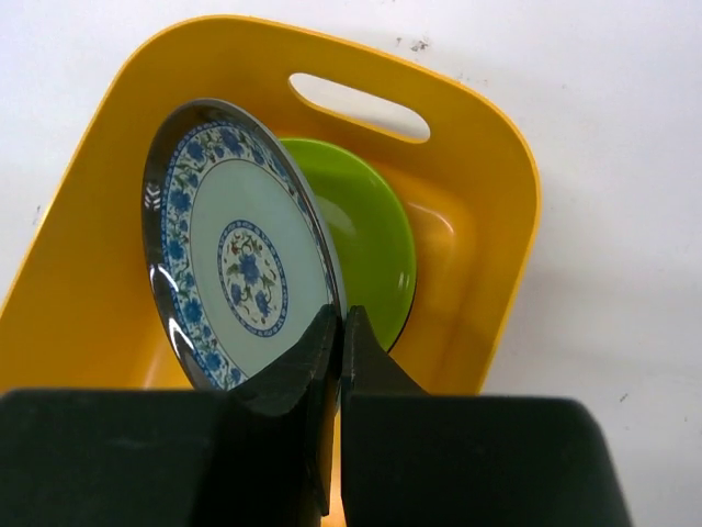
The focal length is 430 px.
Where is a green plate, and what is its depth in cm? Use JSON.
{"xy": [364, 214], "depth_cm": 24.4}
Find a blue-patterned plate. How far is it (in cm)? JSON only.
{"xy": [242, 260], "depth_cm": 19.7}
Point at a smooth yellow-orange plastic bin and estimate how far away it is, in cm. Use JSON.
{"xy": [79, 318], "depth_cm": 23.3}
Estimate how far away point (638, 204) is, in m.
0.272
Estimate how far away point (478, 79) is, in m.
0.296
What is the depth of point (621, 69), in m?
0.283
